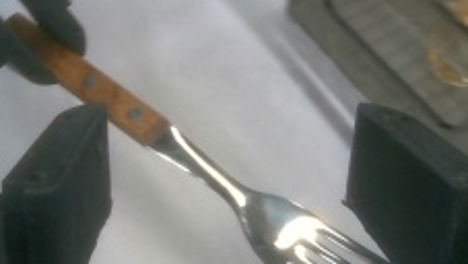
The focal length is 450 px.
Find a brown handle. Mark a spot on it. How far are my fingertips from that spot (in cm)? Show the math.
Where the fingertips would meet: pixel (224, 129), depth ≈ 11.2 cm
Brown handle: pixel (139, 120), depth ≈ 16.8 cm
Forward = object depth - fingertip depth = 16.8 - 11.2 = 5.6 cm
Right of the fingertips ≈ -2.7 cm
Down from the fingertips ≈ 0.0 cm
Total distance = sqrt(forward^2 + right^2 + down^2) = sqrt(5.6^2 + (-2.7)^2 + 0.0^2) = 6.2 cm
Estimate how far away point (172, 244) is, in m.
0.20
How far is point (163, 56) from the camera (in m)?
0.25
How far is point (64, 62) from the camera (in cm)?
18.8
